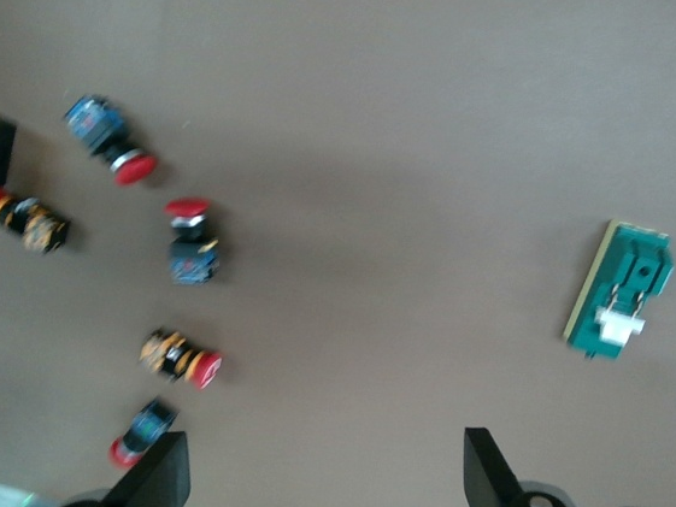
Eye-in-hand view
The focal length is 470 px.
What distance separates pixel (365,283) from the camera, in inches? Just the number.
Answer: 18.0
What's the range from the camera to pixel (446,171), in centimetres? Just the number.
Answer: 41.4
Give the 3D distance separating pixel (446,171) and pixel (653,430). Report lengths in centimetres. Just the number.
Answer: 33.8
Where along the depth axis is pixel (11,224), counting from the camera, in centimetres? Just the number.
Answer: 46.6
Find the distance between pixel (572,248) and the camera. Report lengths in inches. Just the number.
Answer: 16.3
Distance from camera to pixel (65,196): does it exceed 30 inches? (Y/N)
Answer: N.
